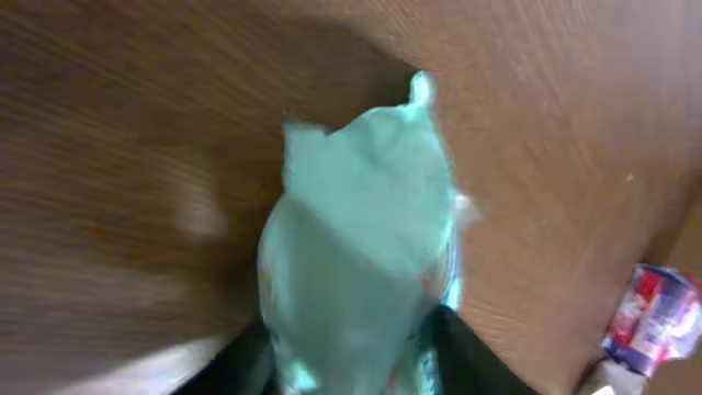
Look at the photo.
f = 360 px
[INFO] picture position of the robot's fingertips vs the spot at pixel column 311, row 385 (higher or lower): higher
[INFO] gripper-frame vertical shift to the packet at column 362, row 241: up by 28 mm
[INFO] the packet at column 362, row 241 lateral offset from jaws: right by 4 mm
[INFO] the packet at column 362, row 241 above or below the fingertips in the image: above
